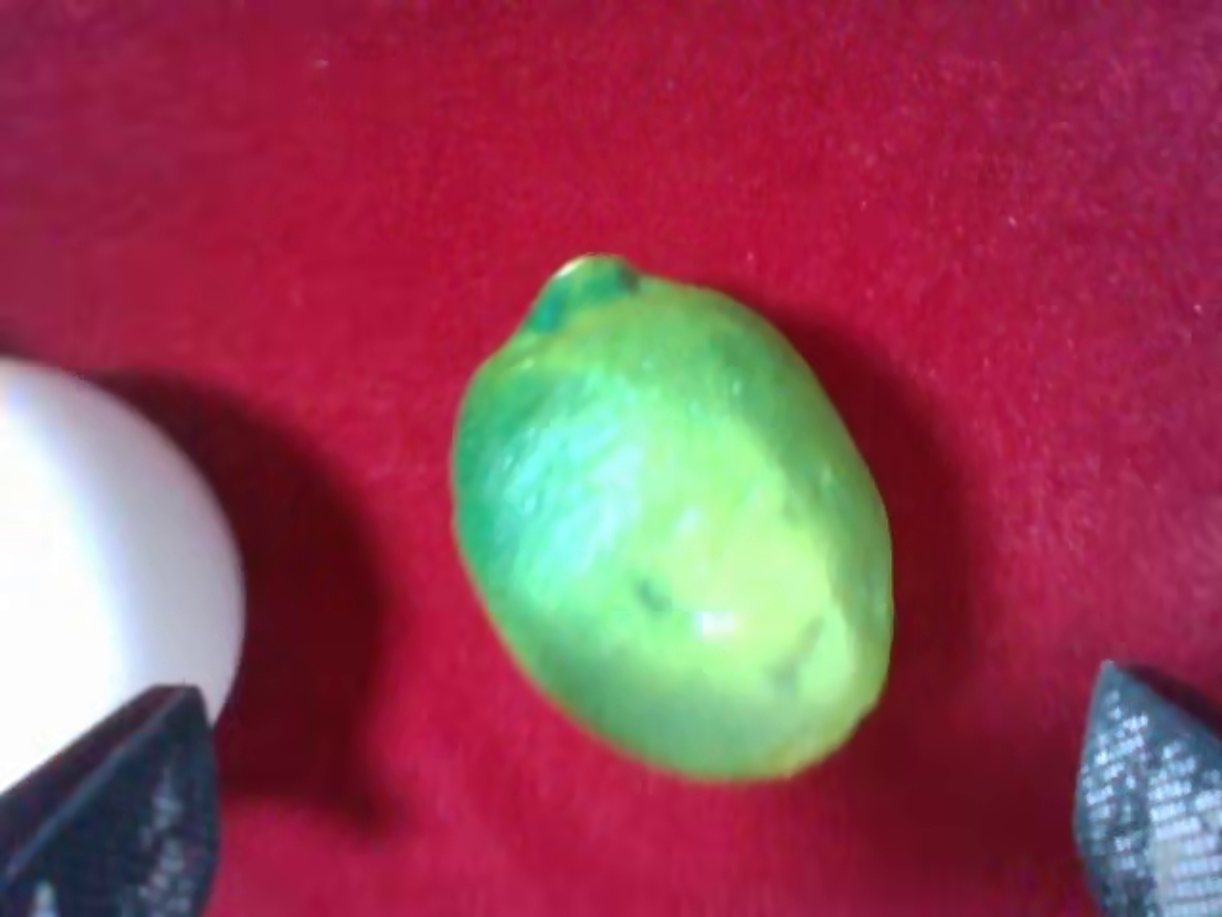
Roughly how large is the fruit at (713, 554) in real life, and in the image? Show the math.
Real size ≈ 7.5 cm
Edge pixels: (479, 370), (882, 686)
Apparent size = √((882 - 479)² + (686 - 370)²) = 512 px
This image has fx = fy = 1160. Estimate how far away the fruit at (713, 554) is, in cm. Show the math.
Depth = focal length · real size / apparent size = 1160 · 7.5 / 512 = 17.0 cm
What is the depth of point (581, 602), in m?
0.160
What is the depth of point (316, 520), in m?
0.224
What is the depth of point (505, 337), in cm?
21.5
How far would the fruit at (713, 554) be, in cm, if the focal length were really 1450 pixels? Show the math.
Depth = focal length · real size / apparent size = 1450 · 7.5 / 512 = 21.2 cm
